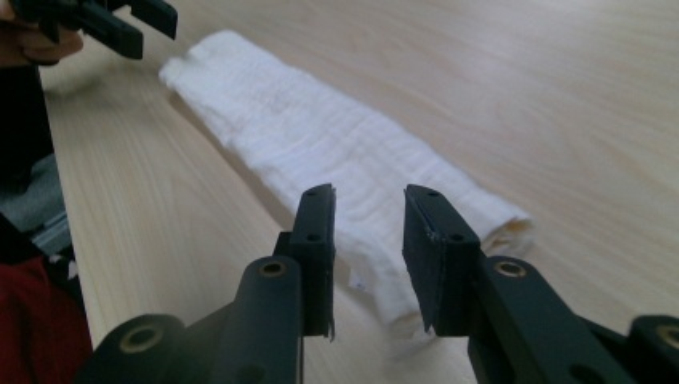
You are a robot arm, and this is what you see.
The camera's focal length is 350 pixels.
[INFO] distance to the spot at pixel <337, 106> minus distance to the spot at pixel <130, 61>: -141 mm
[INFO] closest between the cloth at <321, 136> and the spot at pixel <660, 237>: the spot at pixel <660, 237>
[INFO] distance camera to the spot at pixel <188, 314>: 169 mm
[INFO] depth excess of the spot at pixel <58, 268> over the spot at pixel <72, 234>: 87 mm
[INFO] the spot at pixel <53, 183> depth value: 1429 mm
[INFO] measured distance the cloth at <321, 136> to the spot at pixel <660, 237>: 164 mm
